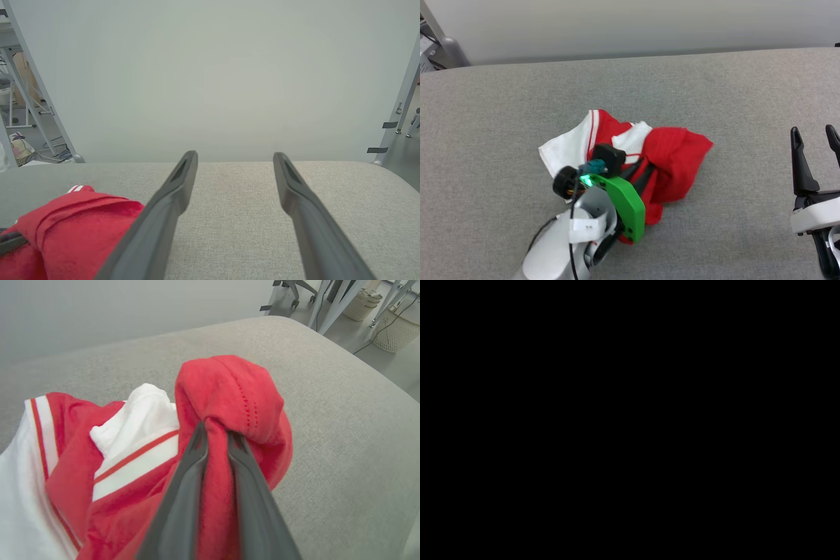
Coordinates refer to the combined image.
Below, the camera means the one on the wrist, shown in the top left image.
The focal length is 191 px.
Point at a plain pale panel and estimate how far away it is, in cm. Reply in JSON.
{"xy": [229, 78], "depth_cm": 57.4}
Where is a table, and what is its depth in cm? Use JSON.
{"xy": [233, 218], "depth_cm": 31.6}
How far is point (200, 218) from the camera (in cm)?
31.7
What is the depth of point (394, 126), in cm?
59.2
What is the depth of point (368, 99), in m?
0.562
